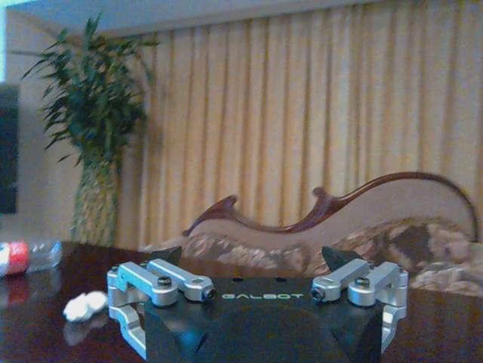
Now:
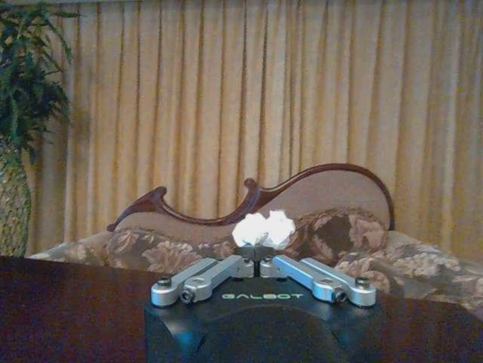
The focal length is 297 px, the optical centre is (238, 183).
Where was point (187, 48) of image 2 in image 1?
[252, 64]
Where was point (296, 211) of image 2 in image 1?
[369, 220]
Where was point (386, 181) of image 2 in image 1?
[468, 189]
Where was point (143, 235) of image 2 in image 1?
[218, 240]
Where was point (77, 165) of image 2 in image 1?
[152, 177]
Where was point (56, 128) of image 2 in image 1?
[135, 143]
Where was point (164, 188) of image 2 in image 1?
[234, 197]
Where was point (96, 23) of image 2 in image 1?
[169, 49]
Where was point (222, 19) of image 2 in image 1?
[285, 35]
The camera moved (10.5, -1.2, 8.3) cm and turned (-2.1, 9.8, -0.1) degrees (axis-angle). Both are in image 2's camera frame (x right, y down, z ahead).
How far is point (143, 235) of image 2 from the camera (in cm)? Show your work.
Same point in image 1: (218, 240)
Lens distortion: small
With the camera's turn undone = (218, 240) rotated by (2.1, -9.8, 0.1) degrees = (166, 230)
Shift in x = 166 - 143 = 23 px
Pixels from centre = 166 - 238 = -72 px
Depth = (focal length * move right - pixels from centre * move ahead) / shift = (297 * 10.5 - (-72) * 8.3) / 23 = (3118.5 - (-597.6)) / 23 = 3716.1 / 23 = 161.6 cm
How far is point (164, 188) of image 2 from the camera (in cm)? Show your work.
Same point in image 1: (234, 197)
Lens distortion: small
With the camera's turn undone = (234, 197) rotated by (2.1, -9.8, 0.1) degrees = (183, 186)
Shift in x = 183 - 164 = 19 px
Pixels from centre = 183 - 238 = -55 px
Depth = (focal length * move right - pixels from centre * move ahead) / shift = (297 * 10.5 - (-55) * 8.3) / 19 = (3118.5 - (-456.5)) / 19 = 3575 / 19 = 188.2 cm
